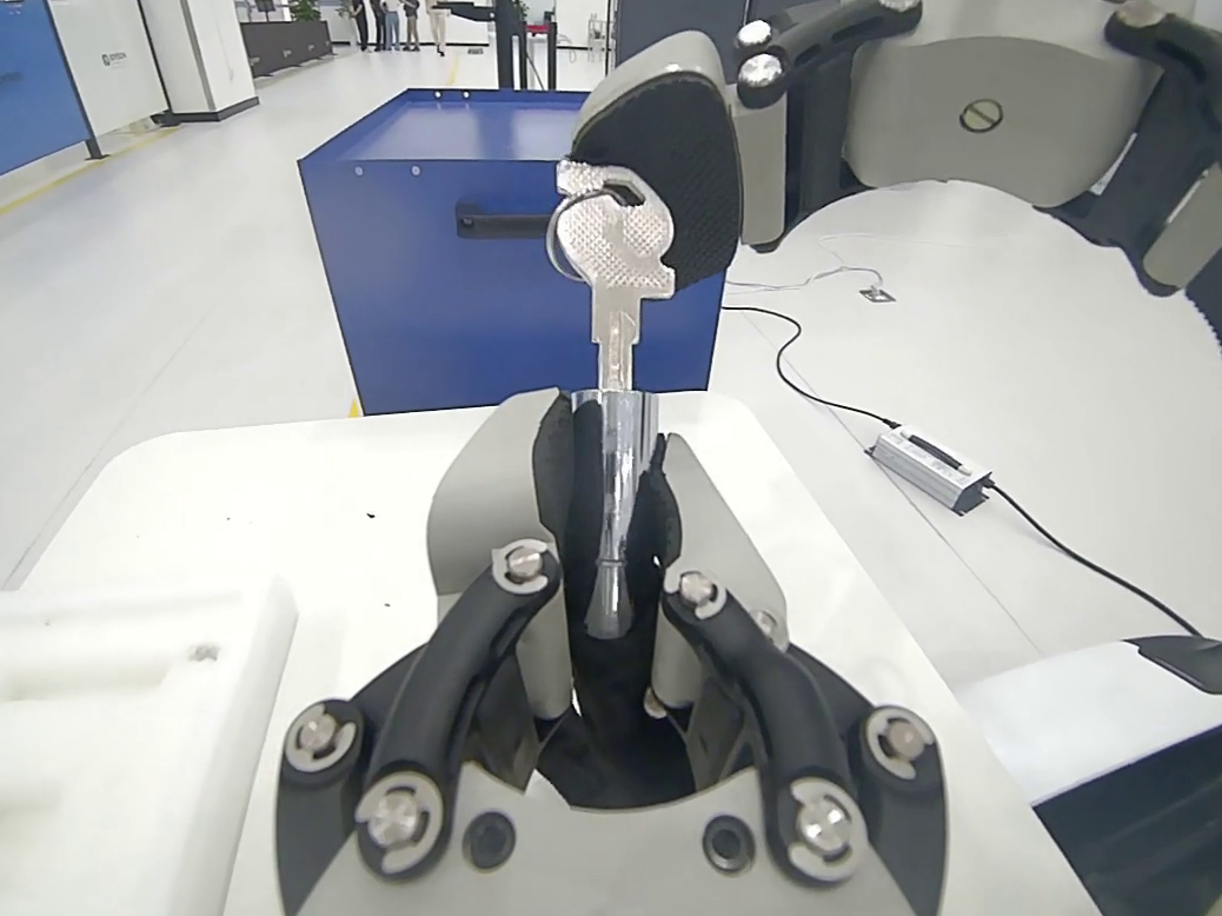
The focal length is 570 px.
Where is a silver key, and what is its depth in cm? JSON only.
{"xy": [616, 243], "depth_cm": 12.4}
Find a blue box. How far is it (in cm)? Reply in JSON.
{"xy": [427, 200], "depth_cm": 51.2}
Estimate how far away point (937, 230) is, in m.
3.379
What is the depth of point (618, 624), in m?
0.104
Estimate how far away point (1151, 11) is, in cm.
9.3
